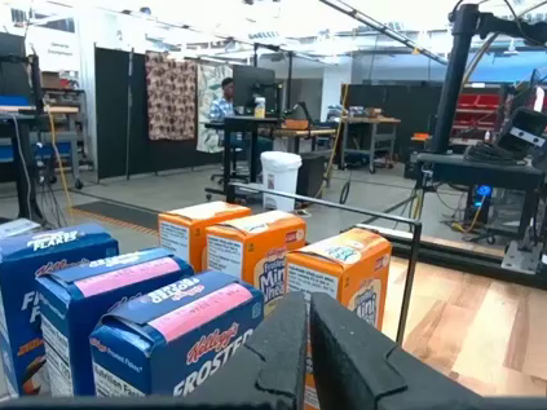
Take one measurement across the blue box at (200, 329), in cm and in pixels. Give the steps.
Actual size: about 8.3 cm
Edge pixels: (93, 374), (261, 305)
Size in the image = sqrt((261 - 93)^2 + (374 - 305)^2) = 182 px
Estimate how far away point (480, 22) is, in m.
1.105
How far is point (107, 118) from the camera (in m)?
5.177
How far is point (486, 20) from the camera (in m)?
1.100
